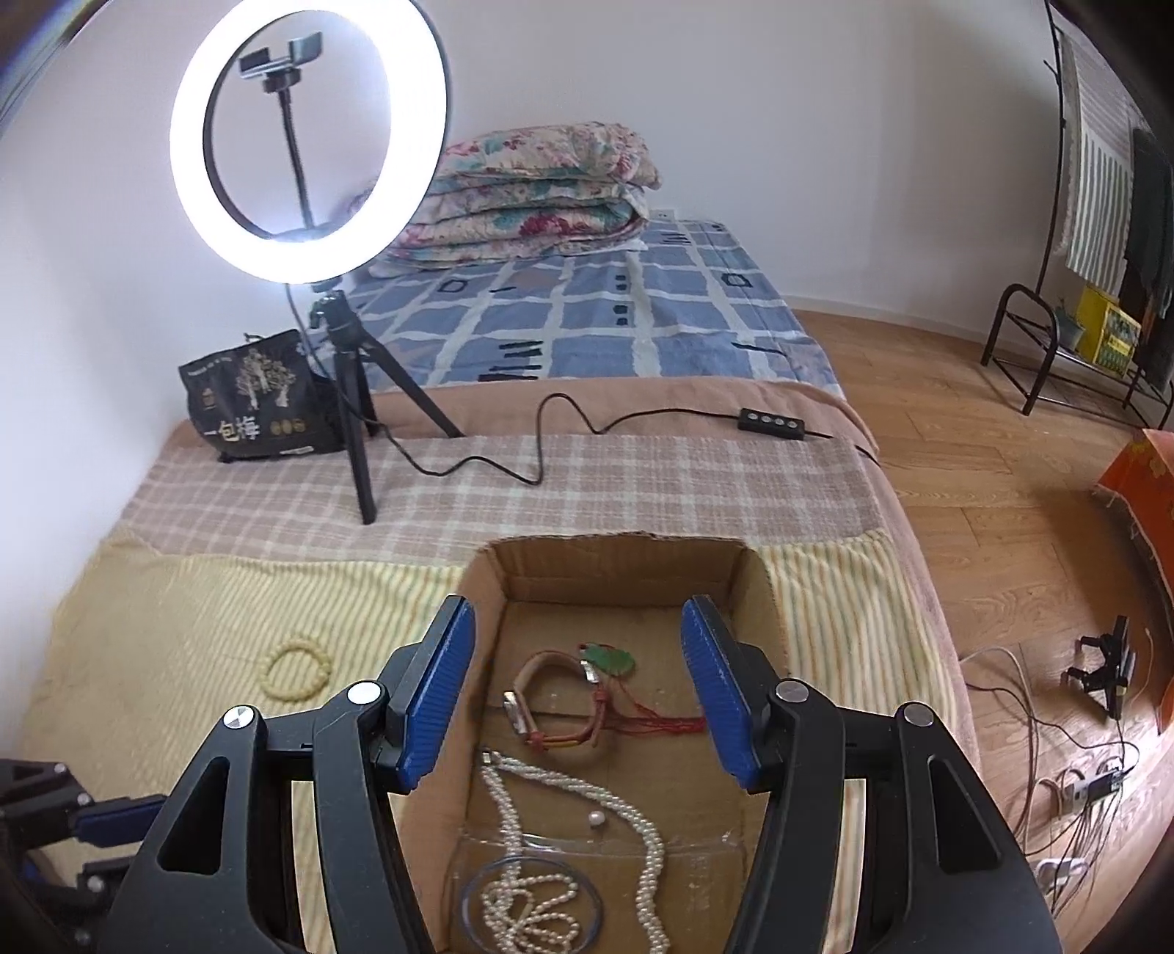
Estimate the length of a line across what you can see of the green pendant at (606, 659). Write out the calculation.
True span ≈ 3.4 cm
Opposite edges: (579, 652), (635, 668)
Span in pixels = √((635 - 579)² + (668 - 652)²) = 58 px
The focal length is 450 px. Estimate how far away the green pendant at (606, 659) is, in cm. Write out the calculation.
Distance = focal length · true span / span in pixels = 450 · 3.4 / 58 = 26.4 cm
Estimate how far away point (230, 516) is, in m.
0.383
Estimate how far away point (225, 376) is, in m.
0.393
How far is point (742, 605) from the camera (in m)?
0.252
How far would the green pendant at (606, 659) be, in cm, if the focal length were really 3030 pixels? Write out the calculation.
Distance = focal length · true span / span in pixels = 3030 · 3.4 / 58 = 177.6 cm
